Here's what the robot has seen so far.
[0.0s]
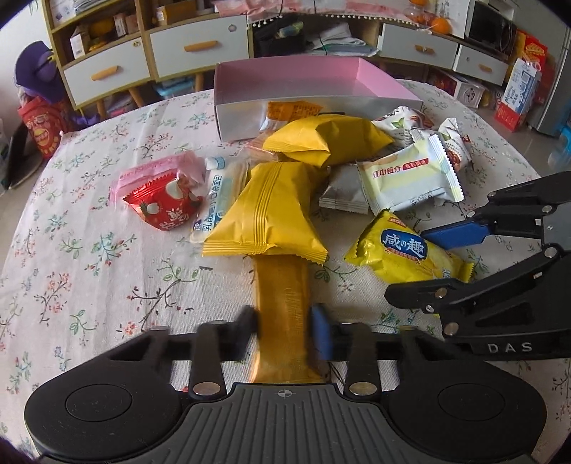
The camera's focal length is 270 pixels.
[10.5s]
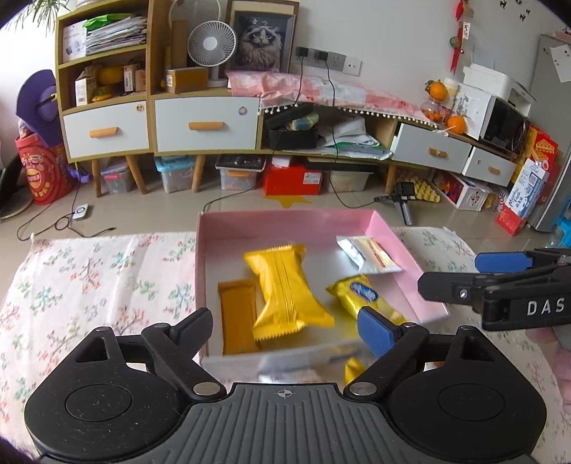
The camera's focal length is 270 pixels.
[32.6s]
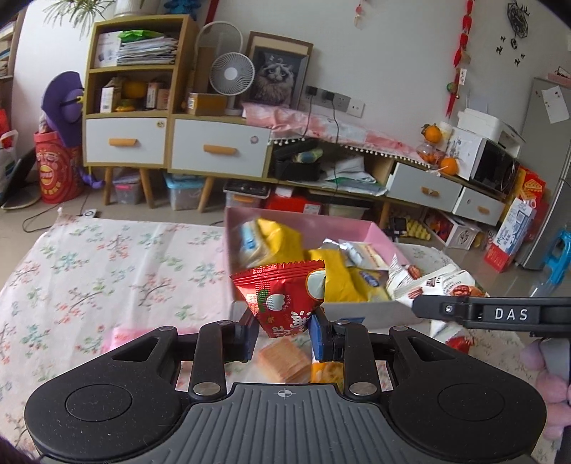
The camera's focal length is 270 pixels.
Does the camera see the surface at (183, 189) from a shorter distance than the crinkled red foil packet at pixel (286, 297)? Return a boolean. False
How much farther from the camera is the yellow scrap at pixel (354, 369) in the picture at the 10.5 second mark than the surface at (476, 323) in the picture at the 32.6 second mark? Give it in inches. 3.5 in
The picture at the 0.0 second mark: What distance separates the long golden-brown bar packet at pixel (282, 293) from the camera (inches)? 5.9 in
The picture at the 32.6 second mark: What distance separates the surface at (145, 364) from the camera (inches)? 2.6 in
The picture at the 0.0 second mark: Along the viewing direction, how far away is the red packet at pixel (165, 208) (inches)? 7.2 in
